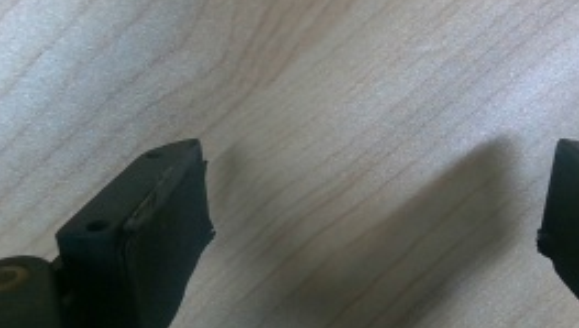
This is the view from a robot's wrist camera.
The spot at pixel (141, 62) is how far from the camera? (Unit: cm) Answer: 11.1 cm
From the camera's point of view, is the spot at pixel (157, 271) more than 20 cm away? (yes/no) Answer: No
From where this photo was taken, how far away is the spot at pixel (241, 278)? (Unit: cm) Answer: 11.5 cm
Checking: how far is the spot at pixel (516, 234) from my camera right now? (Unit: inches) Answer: 4.4 in
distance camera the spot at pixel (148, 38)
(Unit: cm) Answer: 11.0 cm
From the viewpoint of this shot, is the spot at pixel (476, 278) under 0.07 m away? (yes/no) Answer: No
